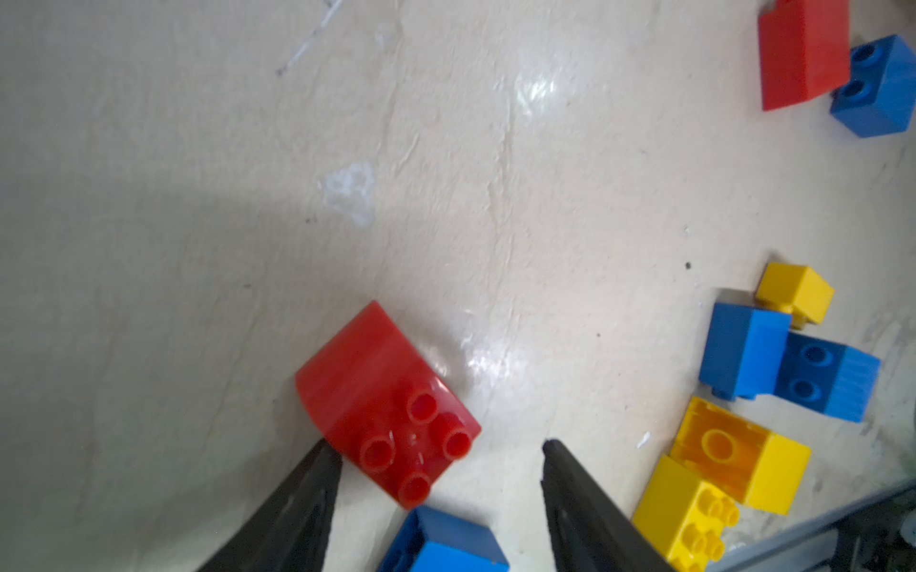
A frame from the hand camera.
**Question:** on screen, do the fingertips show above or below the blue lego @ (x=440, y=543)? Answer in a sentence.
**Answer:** In the photo, the fingertips are above the blue lego @ (x=440, y=543).

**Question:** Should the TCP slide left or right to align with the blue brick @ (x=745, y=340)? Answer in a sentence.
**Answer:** Compared with the jaws, the blue brick @ (x=745, y=340) is off to the right.

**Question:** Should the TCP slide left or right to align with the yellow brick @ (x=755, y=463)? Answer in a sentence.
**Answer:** Compared with the jaws, the yellow brick @ (x=755, y=463) is off to the right.

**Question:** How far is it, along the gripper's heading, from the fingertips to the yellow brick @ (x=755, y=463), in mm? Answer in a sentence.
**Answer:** Ignoring sideways offset, the yellow brick @ (x=755, y=463) is ahead of the fingertips along the gripper's axis by 25mm.

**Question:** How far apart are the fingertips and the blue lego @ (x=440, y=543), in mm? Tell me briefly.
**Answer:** Straight-line range from the fingertips to the blue lego @ (x=440, y=543): 34mm.

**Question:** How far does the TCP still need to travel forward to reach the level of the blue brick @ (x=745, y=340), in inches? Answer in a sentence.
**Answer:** Depth-wise, along the approach, the blue brick @ (x=745, y=340) lies in front of the fingers by 2.2in.

